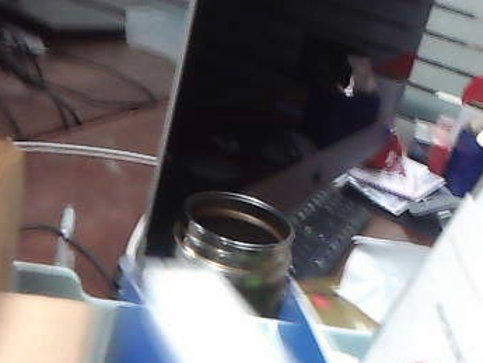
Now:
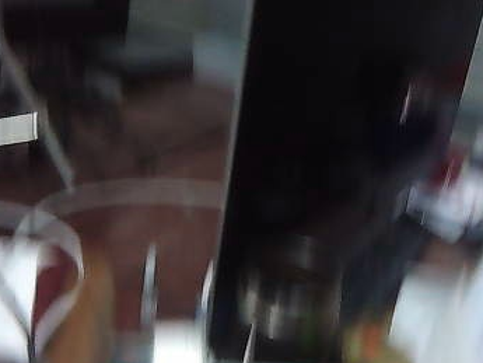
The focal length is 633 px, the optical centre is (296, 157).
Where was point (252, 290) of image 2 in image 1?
[191, 237]
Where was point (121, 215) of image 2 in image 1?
[37, 173]
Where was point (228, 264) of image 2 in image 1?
[164, 207]
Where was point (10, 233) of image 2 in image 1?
out of view
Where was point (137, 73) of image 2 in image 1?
[64, 37]
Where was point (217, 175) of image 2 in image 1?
[150, 139]
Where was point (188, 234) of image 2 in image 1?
[113, 198]
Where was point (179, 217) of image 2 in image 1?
[104, 180]
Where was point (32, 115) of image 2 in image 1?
out of view
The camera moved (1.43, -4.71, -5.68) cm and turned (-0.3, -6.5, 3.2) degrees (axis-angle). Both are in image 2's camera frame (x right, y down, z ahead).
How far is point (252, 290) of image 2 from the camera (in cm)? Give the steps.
Match in image 1: (191, 237)
Lens distortion: small
Without the rotation = (191, 237) rotated by (0.3, 6.5, -3.2) degrees = (268, 236)
Shift in y = 236 − 290 = -54 px
Pixels from centre = 236 − 157 = 79 px
Depth = (focal length × move down − pixels from centre × move ahead) / shift = (633 × (-4.71) − 79 × (-5.68)) / (-54) = (-2981.43 − (-448.72)) / (-54) = -2532.71 / (-54) = 46.9 cm
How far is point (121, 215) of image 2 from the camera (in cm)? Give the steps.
Match in image 1: (37, 173)
Lens distortion: small
Without the rotation = (37, 173) rotated by (0.3, 6.5, -3.2) degrees = (119, 181)
Shift in y = 181 − 215 = -34 px
Pixels from centre = 181 − 157 = 24 px
Depth = (focal length × move down − pixels from centre × move ahead) / shift = (633 × (-4.71) − 24 × (-5.68)) / (-34) = (-2981.43 − (-136.32)) / (-34) = -2845.11 / (-34) = 83.7 cm
